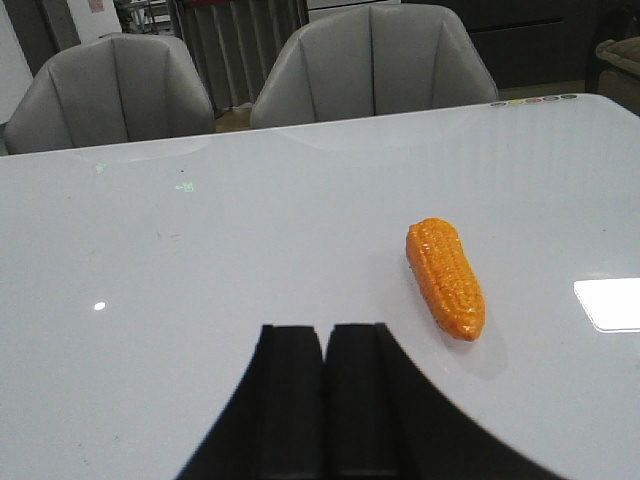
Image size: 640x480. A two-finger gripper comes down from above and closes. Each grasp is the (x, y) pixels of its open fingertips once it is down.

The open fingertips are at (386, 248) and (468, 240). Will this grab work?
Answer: No

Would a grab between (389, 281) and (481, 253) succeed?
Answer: Yes

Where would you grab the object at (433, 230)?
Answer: [[405, 293], [481, 284]]

